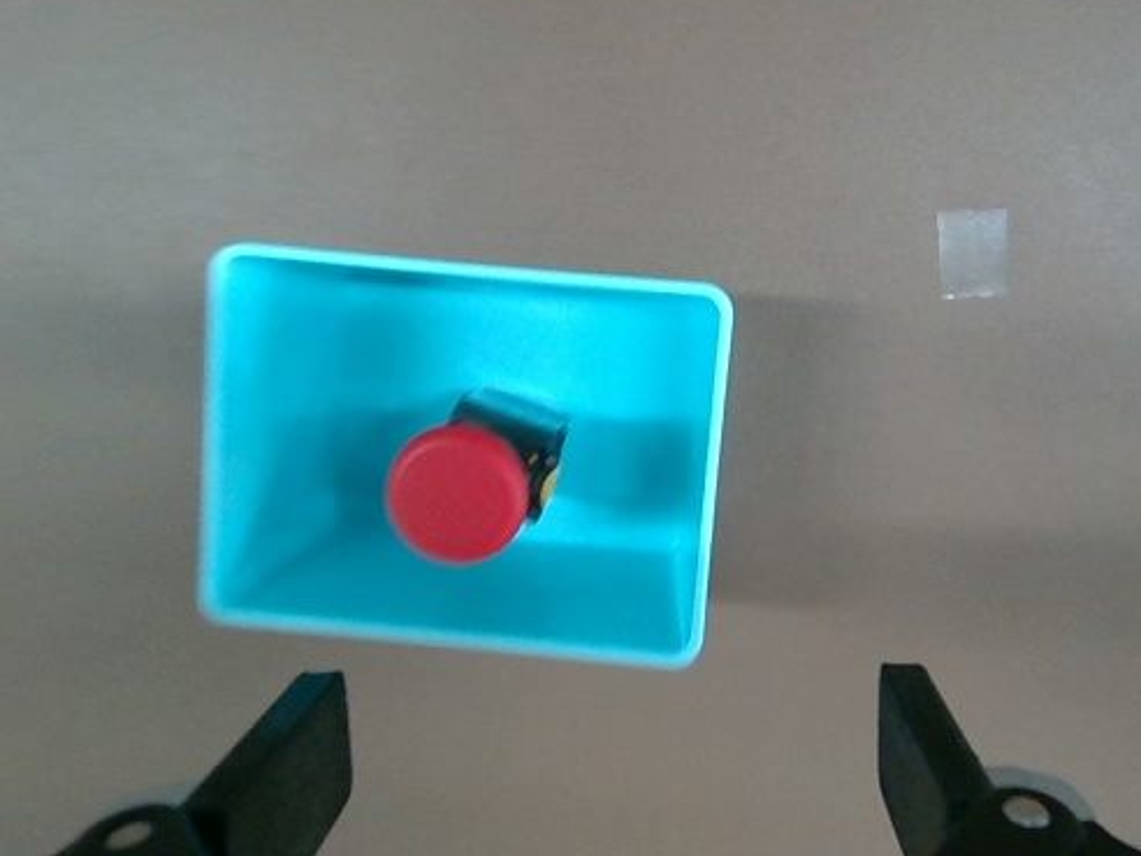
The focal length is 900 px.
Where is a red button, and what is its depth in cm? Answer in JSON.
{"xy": [460, 483], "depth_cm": 24.3}
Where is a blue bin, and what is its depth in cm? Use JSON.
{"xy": [339, 356], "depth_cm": 31.7}
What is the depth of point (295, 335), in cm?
28.7
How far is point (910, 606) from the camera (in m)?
0.33
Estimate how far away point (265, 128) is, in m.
0.31
